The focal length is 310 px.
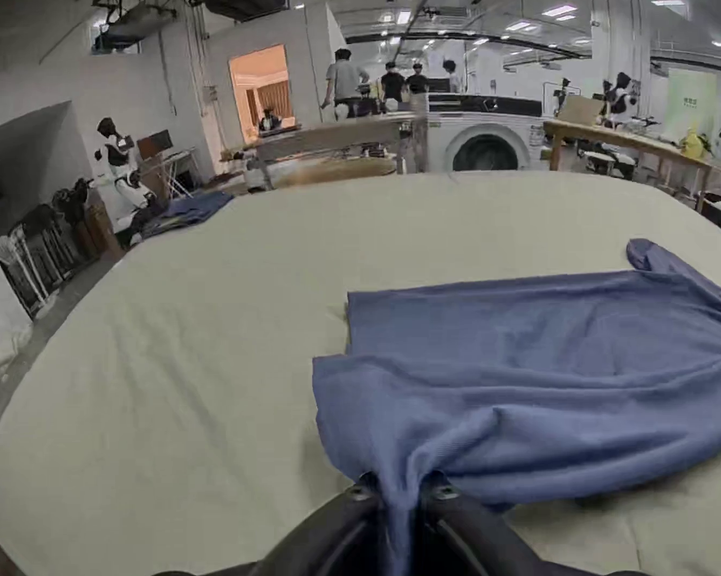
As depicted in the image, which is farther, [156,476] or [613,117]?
[613,117]

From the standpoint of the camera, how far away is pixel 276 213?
0.785 meters

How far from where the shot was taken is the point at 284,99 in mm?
5433

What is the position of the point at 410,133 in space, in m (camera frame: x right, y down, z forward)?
(0.237, -0.822, 1.490)

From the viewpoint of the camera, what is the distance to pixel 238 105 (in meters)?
5.307

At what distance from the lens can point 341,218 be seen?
673mm

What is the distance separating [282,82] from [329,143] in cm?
525.0

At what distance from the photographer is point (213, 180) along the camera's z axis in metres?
5.171

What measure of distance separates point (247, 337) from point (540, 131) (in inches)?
62.60

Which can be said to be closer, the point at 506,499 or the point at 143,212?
the point at 506,499

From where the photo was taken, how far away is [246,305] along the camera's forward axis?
42.7cm

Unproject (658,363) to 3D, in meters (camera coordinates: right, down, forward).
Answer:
(0.282, 0.059, 0.191)

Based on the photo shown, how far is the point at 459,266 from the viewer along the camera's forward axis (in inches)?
17.37

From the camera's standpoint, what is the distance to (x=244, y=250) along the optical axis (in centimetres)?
60.2

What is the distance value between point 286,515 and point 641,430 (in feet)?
0.830

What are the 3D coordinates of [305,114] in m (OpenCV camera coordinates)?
(-1.127, -3.413, 5.442)

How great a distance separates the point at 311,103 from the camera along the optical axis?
5334 millimetres

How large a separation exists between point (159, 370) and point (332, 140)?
1403 millimetres

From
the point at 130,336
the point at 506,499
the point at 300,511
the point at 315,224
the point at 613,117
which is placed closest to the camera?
the point at 506,499

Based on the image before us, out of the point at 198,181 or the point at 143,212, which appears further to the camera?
the point at 198,181

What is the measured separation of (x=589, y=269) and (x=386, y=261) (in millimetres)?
330

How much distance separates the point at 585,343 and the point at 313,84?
641.1 cm

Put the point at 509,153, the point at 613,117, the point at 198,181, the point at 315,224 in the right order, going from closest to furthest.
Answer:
the point at 315,224 < the point at 509,153 < the point at 613,117 < the point at 198,181
